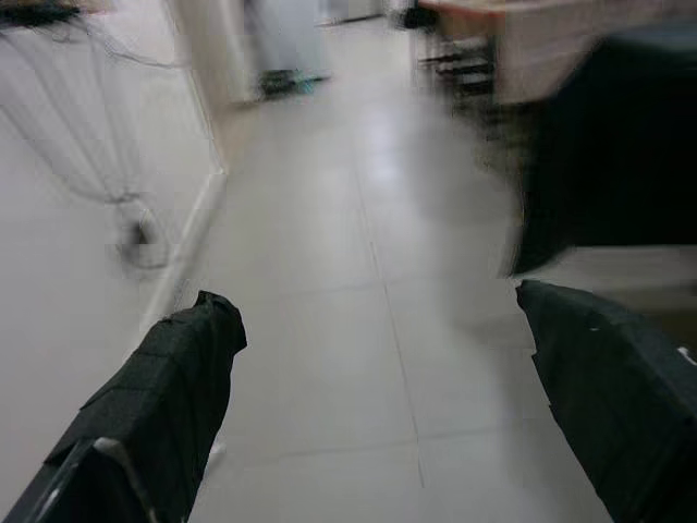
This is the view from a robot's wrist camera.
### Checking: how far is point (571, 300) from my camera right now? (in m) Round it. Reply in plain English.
Point (571, 300) has a depth from the camera of 0.09 m.

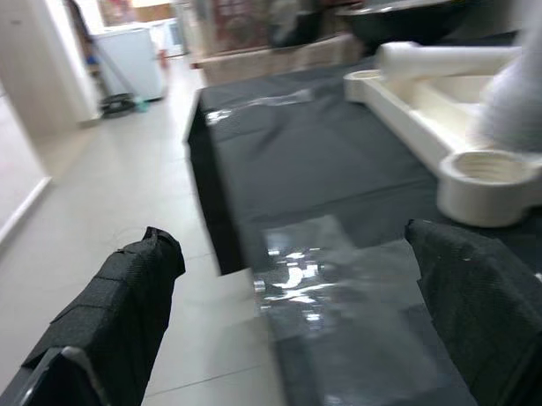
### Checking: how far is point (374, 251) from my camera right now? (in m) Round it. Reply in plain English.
Point (374, 251) has a depth from the camera of 0.26 m.

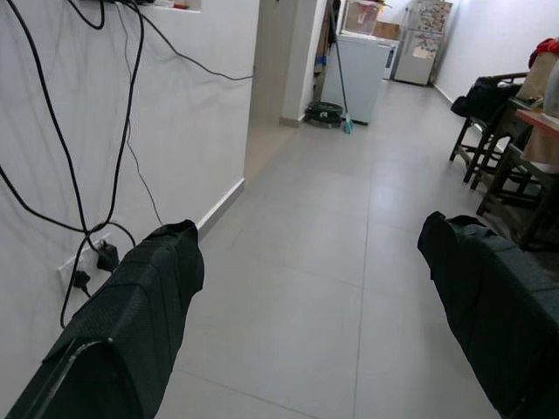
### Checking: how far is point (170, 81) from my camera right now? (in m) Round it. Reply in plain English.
Point (170, 81) has a depth from the camera of 0.91 m.

